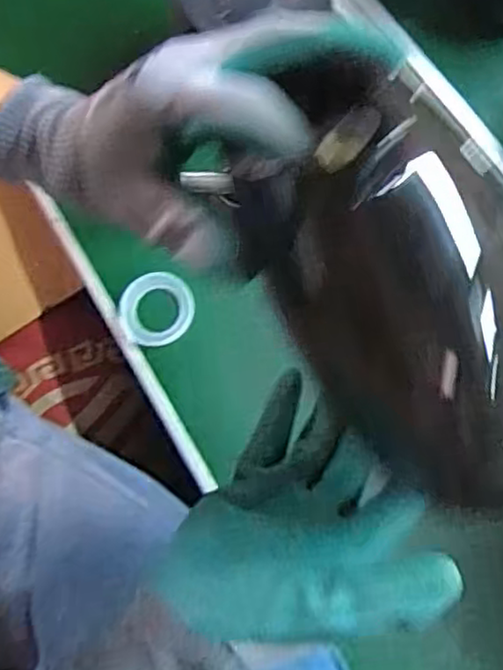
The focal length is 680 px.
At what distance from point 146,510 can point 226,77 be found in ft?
1.038

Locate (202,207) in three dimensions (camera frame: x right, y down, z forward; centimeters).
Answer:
(-2.0, -5.4, 27.5)

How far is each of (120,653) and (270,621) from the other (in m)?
0.073

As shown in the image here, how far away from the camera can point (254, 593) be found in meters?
0.322

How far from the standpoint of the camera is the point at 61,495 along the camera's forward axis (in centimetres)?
48.8

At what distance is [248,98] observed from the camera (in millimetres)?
256

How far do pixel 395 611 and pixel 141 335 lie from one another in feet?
1.072

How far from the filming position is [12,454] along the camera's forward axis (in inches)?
19.93

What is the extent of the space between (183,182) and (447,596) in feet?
0.660

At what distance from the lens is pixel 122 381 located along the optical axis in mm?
651

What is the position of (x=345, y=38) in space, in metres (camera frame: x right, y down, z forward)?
(0.039, -0.124, 0.260)

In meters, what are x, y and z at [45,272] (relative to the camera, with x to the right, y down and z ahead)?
(-0.211, -0.072, 0.724)

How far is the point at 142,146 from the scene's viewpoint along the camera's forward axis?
0.283m

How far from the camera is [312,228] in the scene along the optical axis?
25.8 centimetres

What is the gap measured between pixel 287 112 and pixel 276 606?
204mm

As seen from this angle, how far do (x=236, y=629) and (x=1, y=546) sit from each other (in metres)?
0.209

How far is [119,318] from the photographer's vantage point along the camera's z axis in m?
0.586

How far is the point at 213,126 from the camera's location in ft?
0.843
